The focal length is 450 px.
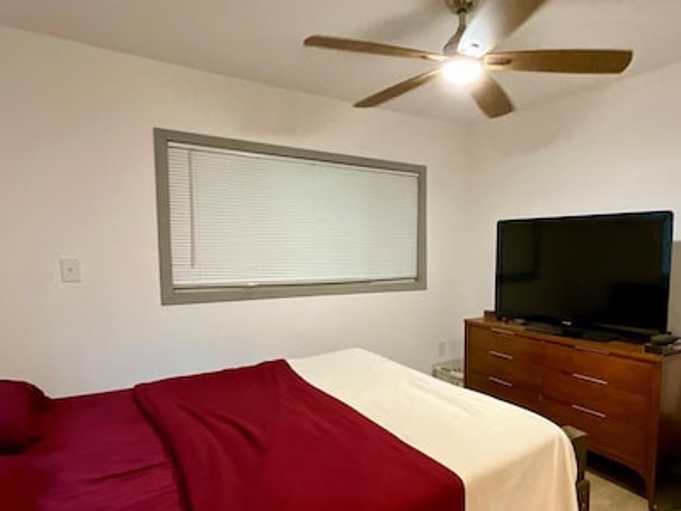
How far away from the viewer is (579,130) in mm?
2844

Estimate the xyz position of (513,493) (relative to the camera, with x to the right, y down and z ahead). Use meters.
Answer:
(0.55, 0.75, 1.29)

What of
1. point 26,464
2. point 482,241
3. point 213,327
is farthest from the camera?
point 482,241

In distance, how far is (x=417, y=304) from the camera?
3587mm

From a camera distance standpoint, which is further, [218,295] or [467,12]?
[218,295]

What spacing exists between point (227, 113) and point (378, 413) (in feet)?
6.91

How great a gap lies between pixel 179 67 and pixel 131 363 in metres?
1.73

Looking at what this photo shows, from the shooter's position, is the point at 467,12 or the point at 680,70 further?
the point at 680,70

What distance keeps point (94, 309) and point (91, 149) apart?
86 cm

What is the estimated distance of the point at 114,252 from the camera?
8.87 feet

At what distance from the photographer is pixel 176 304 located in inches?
112

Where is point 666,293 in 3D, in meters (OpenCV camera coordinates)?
(1.65, 0.19, 2.03)

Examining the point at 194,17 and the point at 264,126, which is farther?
the point at 264,126

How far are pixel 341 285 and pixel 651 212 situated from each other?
2033 mm

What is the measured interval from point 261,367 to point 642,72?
107 inches

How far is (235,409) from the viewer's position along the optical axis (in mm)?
1818

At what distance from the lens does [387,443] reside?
4.66 feet

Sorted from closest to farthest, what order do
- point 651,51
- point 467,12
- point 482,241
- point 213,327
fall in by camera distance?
1. point 467,12
2. point 651,51
3. point 213,327
4. point 482,241

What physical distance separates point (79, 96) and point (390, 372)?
7.10ft

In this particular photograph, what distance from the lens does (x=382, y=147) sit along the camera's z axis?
3.43 m

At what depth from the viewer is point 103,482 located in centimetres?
134

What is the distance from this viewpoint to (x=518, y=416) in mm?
1545

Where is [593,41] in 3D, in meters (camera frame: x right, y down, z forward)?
(1.27, -1.05, 2.14)
